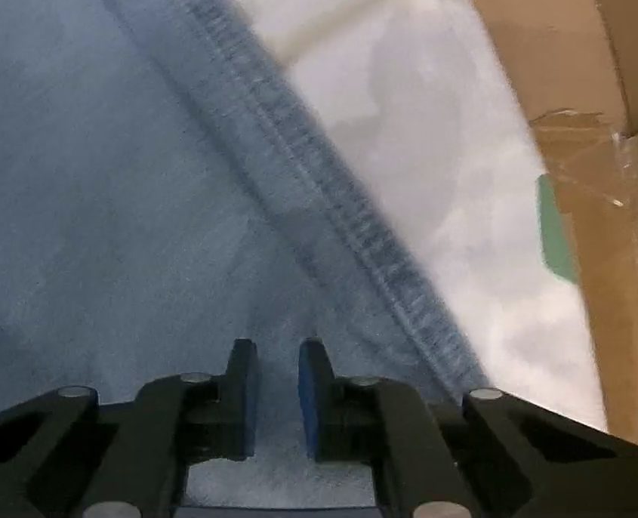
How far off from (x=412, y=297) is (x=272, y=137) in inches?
2.57

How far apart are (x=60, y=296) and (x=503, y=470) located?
142mm

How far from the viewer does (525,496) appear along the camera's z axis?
6.5 centimetres

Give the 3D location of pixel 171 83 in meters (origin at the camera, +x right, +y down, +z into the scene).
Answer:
(-0.049, -0.058, 0.174)

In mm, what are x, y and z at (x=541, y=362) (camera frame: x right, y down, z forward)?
(74, 35, 174)

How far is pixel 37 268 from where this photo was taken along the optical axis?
165mm

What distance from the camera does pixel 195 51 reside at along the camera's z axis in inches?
6.90

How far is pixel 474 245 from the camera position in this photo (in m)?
0.179

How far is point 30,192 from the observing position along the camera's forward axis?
0.550 ft

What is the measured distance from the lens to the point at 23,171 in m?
0.169

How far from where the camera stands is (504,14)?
215 mm

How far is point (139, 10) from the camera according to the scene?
177 mm

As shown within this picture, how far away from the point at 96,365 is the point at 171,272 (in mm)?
38

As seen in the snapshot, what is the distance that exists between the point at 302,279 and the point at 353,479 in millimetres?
61

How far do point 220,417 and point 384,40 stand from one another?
0.148m

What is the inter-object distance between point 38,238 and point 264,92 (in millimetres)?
88

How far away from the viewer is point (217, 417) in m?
0.090

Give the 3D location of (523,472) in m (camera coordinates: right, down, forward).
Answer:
(0.028, 0.029, 0.068)
